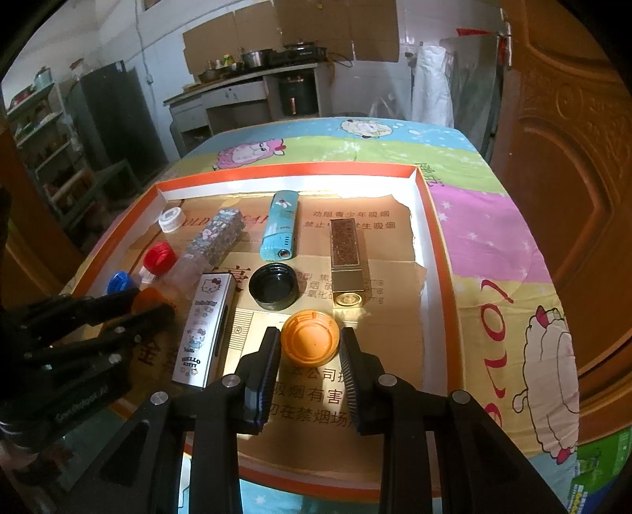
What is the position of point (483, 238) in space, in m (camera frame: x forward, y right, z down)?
(0.169, 0.146, -0.028)

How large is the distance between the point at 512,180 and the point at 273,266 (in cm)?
84.4

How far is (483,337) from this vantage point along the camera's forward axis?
119 mm

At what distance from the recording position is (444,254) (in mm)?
122

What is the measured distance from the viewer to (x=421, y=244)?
0.527 ft

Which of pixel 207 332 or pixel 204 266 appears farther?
pixel 204 266

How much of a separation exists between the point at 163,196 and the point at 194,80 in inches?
89.60

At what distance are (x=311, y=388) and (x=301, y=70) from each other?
1.646 metres

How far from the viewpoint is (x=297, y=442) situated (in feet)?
0.323

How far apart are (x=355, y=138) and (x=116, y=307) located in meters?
0.355

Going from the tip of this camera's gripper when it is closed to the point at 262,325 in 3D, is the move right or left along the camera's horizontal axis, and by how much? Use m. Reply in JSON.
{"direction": "left", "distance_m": 0.031}

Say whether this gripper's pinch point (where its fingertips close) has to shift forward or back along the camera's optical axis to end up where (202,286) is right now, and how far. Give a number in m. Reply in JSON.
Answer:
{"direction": "forward", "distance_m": 0.022}

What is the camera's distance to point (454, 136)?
1.083 feet

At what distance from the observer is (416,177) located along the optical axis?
0.607 feet

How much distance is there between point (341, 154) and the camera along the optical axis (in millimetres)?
280

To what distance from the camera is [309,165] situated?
20.8cm

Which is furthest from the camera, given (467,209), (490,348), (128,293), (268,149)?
(268,149)

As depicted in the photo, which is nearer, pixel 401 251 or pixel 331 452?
pixel 331 452

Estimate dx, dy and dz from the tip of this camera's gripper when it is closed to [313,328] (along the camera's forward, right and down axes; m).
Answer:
(0.002, 0.000, -0.005)

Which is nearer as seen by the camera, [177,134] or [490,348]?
[490,348]

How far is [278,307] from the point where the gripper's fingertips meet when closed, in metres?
0.029

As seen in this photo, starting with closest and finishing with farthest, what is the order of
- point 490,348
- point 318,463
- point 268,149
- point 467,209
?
point 318,463
point 490,348
point 467,209
point 268,149

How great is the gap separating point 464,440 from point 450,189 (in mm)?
242

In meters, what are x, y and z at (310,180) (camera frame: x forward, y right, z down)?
(0.218, -0.001, -0.084)

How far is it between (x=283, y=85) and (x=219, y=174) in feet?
4.870

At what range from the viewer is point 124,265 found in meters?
0.200

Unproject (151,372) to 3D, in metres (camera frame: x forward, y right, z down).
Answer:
(0.128, -0.108, 0.068)
